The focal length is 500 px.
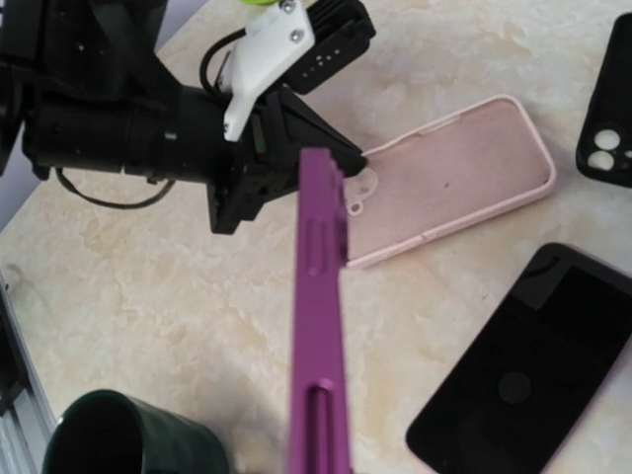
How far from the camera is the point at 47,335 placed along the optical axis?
46.3cm

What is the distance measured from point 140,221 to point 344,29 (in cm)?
31.7

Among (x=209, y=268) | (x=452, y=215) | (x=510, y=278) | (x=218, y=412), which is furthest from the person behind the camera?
(x=209, y=268)

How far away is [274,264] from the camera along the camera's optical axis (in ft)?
1.23

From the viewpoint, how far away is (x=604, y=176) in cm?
28.0

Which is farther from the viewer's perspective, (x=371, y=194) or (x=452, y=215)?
(x=371, y=194)

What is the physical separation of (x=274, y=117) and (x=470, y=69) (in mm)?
187

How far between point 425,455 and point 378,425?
0.04 meters

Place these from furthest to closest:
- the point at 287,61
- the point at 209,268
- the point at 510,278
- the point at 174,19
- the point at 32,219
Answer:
the point at 174,19 → the point at 32,219 → the point at 209,268 → the point at 510,278 → the point at 287,61

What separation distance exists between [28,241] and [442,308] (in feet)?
1.67

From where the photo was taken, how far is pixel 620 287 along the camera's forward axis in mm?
247

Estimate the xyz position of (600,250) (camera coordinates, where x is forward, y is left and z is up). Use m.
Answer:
(0.268, -0.168, -0.008)

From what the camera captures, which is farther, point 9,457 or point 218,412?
point 9,457

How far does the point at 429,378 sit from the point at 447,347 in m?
0.02

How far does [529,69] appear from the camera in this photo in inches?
13.86

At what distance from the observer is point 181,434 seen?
27.9 cm

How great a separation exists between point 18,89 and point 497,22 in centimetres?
36.1

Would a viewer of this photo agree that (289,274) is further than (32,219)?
No

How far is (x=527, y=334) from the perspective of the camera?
0.26 meters

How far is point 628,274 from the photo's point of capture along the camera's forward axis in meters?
0.25

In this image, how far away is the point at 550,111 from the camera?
327 millimetres

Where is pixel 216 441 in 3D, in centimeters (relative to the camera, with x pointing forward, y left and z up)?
(31.5, 6.2, -13.5)

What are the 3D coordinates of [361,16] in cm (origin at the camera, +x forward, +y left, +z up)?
(23.4, -2.5, 10.8)
